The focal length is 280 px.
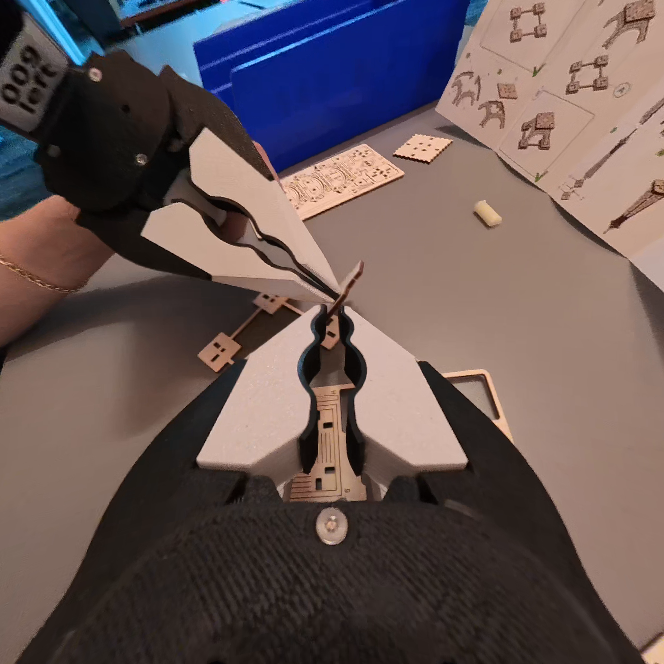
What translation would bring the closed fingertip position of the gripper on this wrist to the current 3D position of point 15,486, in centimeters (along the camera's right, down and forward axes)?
(-21.0, 11.7, 3.2)

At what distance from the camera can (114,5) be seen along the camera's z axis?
338.3 centimetres

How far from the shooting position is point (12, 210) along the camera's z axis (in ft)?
7.917

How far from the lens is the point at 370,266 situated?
23.1 cm

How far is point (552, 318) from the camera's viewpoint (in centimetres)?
17.7

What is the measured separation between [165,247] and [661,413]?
0.263m

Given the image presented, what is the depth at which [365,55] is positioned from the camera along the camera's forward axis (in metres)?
0.292

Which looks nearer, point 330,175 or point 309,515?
point 309,515

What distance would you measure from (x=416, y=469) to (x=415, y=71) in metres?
0.440

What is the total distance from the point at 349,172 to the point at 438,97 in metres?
0.191

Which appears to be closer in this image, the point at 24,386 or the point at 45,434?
the point at 45,434

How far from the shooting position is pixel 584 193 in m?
0.209

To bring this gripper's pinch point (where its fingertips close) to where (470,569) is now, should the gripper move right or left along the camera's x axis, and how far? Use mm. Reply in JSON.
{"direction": "right", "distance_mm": 22}

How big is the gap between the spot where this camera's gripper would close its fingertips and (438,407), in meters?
0.088

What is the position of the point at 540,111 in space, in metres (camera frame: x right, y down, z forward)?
(0.180, -0.190, 0.240)

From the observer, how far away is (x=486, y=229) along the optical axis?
0.229 meters

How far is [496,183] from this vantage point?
25.8 centimetres

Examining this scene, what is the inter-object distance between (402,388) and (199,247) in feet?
0.397

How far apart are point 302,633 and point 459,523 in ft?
0.100

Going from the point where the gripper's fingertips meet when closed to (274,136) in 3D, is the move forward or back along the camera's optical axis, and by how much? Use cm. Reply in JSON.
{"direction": "forward", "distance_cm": 16.0}

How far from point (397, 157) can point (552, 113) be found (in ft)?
0.456

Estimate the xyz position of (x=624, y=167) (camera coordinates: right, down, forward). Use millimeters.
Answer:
(200, -112, 190)

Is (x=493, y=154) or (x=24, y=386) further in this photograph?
(x=493, y=154)

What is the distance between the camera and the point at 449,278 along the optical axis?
21.0 centimetres

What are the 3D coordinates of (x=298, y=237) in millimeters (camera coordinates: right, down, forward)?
(-17, -48, 141)

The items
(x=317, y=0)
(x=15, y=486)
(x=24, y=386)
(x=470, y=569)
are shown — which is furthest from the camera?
(x=317, y=0)

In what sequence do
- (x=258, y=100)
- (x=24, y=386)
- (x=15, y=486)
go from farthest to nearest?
(x=258, y=100), (x=24, y=386), (x=15, y=486)
